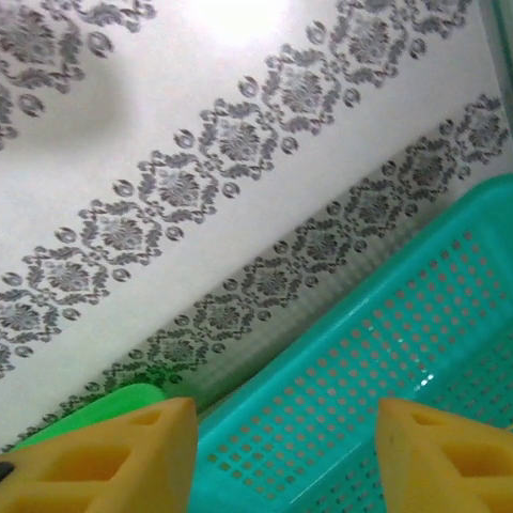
**Question:** Please estimate the fingertips' distance from the teal basket @ (509, 289).
**Answer:** 0.291 m.

